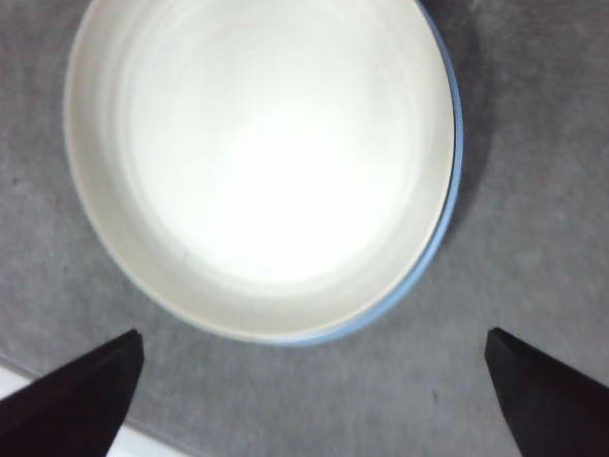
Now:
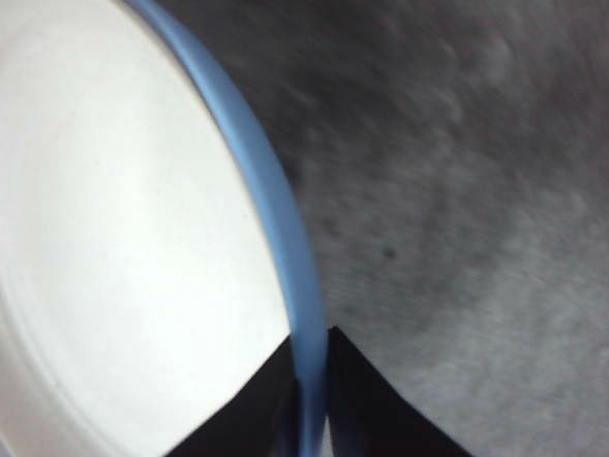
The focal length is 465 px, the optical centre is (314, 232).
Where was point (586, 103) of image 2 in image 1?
out of view
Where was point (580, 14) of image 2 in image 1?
out of view
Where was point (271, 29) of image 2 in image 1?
out of view
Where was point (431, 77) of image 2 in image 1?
out of view
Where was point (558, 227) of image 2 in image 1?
[566, 56]
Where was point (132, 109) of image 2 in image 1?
out of view
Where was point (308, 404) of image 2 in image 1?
on the gripper
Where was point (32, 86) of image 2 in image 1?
out of view
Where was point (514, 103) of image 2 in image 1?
out of view
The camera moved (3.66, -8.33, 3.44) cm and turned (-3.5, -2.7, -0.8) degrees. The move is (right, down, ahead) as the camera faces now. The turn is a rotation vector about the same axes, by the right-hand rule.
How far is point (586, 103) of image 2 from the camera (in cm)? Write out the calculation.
Match in image 1: out of view, so can't triangulate
Estimated depth ≈ 14.1 cm
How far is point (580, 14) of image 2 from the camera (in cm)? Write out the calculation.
Match in image 1: out of view, so can't triangulate
Estimated depth ≈ 13.6 cm
